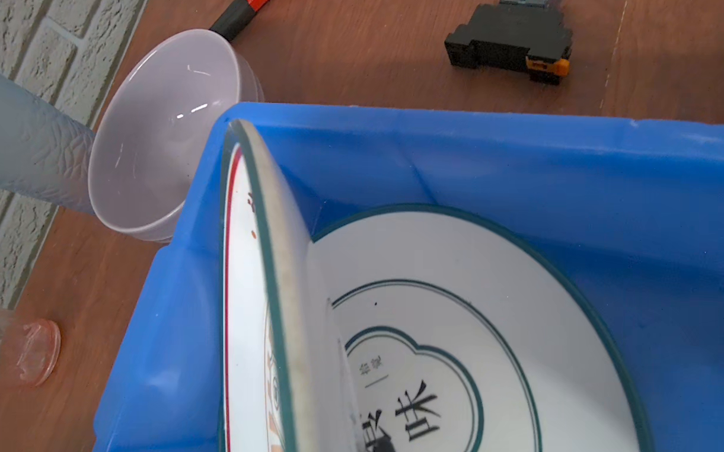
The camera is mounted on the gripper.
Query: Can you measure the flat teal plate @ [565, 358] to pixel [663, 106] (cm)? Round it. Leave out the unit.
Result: 15
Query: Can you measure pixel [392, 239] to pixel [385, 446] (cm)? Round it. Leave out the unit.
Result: 12
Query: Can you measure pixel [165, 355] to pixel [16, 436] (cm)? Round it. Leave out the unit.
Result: 32
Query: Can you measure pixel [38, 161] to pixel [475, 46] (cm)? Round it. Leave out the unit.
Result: 35
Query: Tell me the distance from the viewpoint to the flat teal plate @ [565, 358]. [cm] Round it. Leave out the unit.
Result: 16
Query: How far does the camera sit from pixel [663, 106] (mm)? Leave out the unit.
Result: 215
